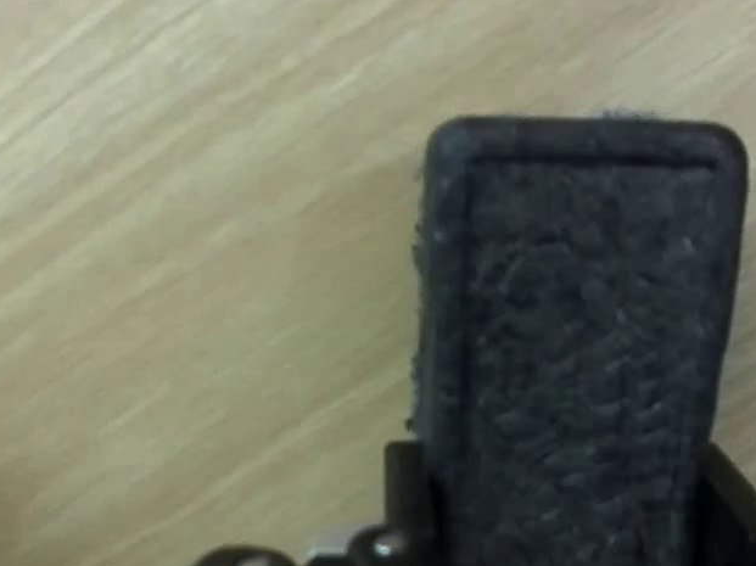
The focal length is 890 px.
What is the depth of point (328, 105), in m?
0.18
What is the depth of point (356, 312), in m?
0.20
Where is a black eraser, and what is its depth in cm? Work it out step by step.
Location: (581, 209)
Edges: (415, 380), (713, 412)
Span in the image = √((713 - 415)² + (412 - 380)²) = 300 px
Real span ≈ 4.9 cm
Depth = focal length · real span / span in the image = 890 · 4.9 / 300 = 14.5 cm
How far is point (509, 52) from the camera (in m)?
0.18
